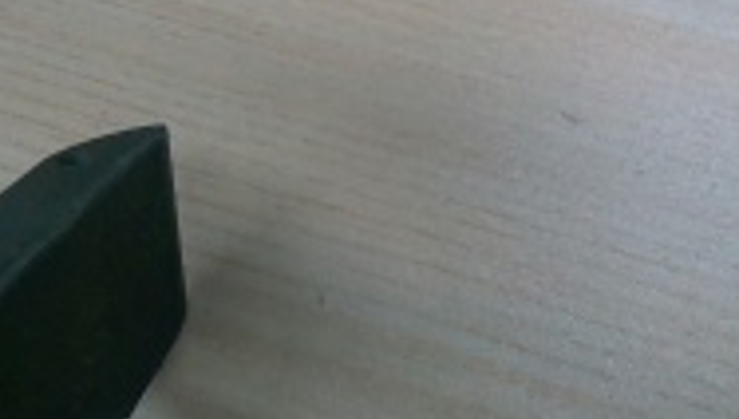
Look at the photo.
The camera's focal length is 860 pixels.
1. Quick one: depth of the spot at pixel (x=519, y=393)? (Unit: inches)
3.9 inches
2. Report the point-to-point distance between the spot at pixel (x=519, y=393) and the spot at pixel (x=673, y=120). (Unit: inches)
1.7 inches
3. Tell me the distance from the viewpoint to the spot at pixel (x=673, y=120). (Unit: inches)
4.5 inches
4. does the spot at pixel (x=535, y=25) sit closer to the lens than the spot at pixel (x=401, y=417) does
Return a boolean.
False
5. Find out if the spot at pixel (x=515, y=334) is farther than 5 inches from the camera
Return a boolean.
False
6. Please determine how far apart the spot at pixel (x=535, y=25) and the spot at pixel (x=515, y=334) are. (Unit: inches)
2.0 inches
